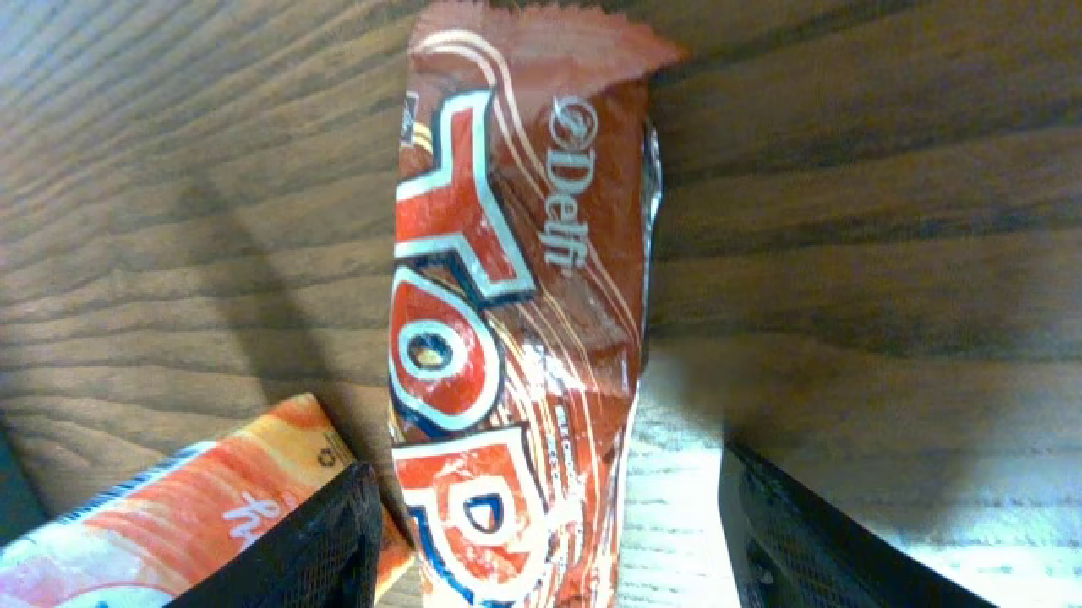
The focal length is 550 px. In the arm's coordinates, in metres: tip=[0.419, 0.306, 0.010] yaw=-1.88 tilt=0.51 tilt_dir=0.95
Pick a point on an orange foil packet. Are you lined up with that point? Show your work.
Orange foil packet: pixel (528, 196)
Spot straight below the gripper: (534, 502)
Error right in the picture: about -0.001 m
Error up in the picture: about 0.052 m
Picture right, in the arm's axes = (cos(yaw), sin(yaw)) = (cos(-1.88), sin(-1.88)) = (-0.304, -0.953)
Picture up, in the arm's axes = (-sin(yaw), cos(yaw)) = (0.953, -0.304)
Move = error right * picture right + error up * picture up = -0.001 * (-0.304, -0.953) + 0.052 * (0.953, -0.304) = (0.050, -0.015) m
Goal = tip + move = (0.419, 0.306) + (0.050, -0.015) = (0.469, 0.291) m
Length of the move = sqrt(0.050^2 + (-0.015)^2) = 0.052 m
Lined up (within 0.02 m)? 0.052 >= 0.02, so no
